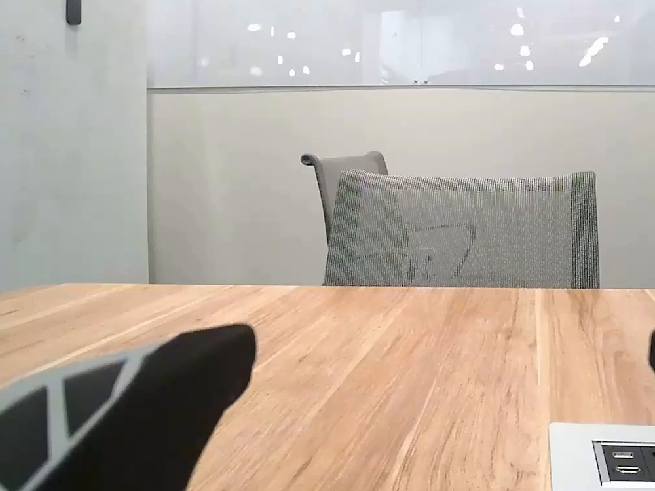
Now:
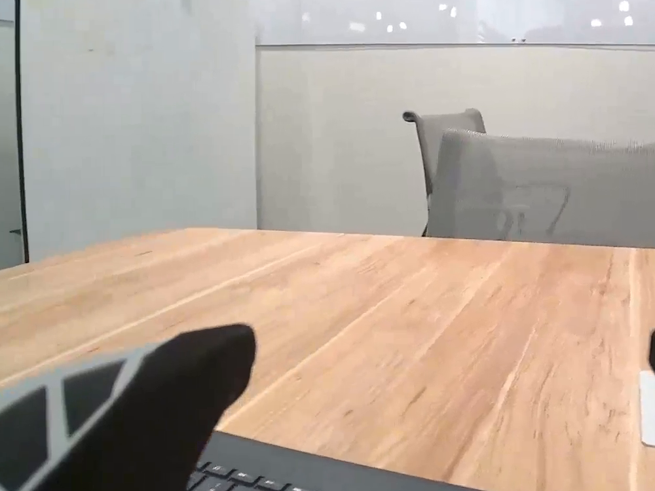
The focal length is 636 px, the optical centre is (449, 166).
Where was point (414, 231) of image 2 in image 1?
[313, 280]
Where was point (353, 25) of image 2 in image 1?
[252, 67]
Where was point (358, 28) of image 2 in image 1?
[257, 70]
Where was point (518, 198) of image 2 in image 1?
[421, 240]
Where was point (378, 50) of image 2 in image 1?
[278, 92]
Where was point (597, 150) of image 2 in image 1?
[499, 189]
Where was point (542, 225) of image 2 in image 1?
[446, 268]
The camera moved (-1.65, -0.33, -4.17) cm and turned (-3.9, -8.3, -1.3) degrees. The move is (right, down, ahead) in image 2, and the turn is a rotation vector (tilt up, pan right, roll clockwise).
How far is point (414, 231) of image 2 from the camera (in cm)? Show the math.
Match in image 1: (313, 280)
Lens distortion: small
Without the rotation = (313, 280) rotated by (3.9, 8.3, 1.3) degrees = (406, 232)
Shift in x = 406 - 414 = -8 px, too small to triangulate
Estimated depth ~ 290.9 cm
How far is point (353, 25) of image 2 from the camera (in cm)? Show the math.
Match in image 1: (252, 67)
Lens distortion: small
Without the rotation = (252, 67) rotated by (3.9, 8.3, 1.3) degrees = (350, 23)
Shift in x = 350 - 353 = -3 px, too small to triangulate
Estimated depth ~ 290.5 cm
